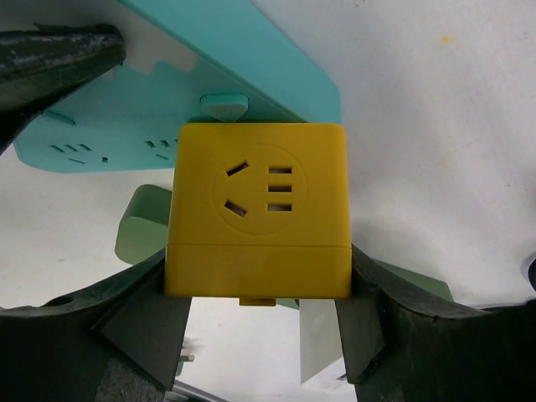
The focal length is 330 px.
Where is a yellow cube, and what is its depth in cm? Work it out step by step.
Location: (260, 221)
Edges: (171, 213), (348, 213)
Apparent size = 348 - 171 = 177 px
Actual size ≈ 5.6 cm
Distance from the camera = focal length · actual size / apparent size = 330 · 5.6 / 177 = 10.4 cm
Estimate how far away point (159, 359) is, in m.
0.100
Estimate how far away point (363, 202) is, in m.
0.207
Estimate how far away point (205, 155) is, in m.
0.108
